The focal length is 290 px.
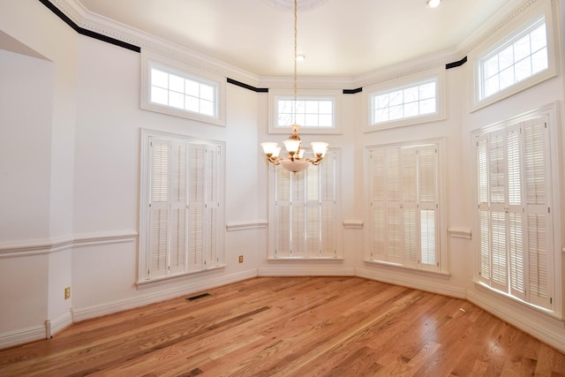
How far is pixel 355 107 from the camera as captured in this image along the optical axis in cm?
495

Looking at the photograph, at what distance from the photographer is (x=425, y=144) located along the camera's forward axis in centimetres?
421

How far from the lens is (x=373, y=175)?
186 inches

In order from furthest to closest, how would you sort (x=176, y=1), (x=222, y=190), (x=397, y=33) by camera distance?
(x=222, y=190)
(x=397, y=33)
(x=176, y=1)

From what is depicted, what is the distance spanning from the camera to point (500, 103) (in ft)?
10.7

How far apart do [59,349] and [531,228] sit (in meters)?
4.63

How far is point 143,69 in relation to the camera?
11.9 feet

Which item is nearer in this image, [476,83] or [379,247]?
[476,83]

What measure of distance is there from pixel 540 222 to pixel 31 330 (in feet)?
16.3

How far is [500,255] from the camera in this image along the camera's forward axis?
3.24 m

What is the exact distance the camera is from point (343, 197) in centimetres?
488

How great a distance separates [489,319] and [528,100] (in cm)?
241

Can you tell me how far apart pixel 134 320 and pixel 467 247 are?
13.9ft

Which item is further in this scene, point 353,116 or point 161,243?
point 353,116

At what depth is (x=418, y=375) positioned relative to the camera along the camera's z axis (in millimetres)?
2195

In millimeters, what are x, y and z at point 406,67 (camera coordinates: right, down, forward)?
(1918, -1870, 4406)

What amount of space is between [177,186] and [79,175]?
3.65ft

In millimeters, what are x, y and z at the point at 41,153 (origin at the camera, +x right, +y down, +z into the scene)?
(-2329, -342, 2760)

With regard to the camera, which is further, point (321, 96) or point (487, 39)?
point (321, 96)

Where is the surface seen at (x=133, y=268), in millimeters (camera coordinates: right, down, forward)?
(-1846, 997, 3537)

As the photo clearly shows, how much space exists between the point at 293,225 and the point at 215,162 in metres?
1.66

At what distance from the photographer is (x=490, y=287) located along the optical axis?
11.1 feet

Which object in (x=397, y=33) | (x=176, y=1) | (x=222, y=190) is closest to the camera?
(x=176, y=1)
